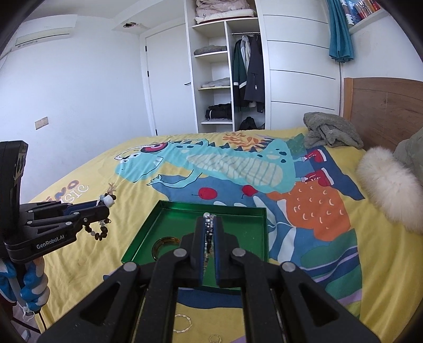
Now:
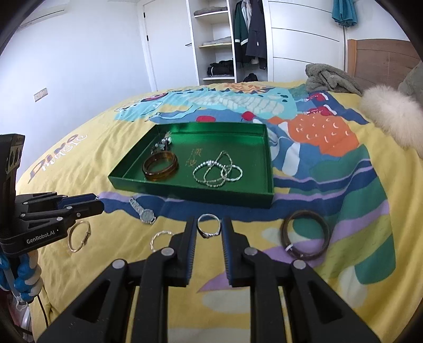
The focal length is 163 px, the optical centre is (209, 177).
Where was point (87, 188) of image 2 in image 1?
[98, 259]
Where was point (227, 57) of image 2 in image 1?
[225, 99]
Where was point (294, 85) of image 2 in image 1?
[291, 135]
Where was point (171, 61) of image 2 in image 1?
[170, 100]
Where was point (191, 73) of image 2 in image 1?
[190, 116]
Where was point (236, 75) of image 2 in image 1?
[234, 119]
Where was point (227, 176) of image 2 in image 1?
hidden
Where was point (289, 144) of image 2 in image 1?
[286, 232]
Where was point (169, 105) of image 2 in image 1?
[170, 165]
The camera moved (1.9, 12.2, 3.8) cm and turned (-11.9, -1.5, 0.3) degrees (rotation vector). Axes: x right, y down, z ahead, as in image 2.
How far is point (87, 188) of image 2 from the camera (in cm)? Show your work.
Match in image 1: (98, 259)
Lens distortion: too large to triangulate
Depth by eye ≈ 31.6 cm
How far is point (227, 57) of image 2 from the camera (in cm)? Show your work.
Match in image 1: (225, 99)
Lens distortion: too large to triangulate
Depth by eye ≈ 158.2 cm
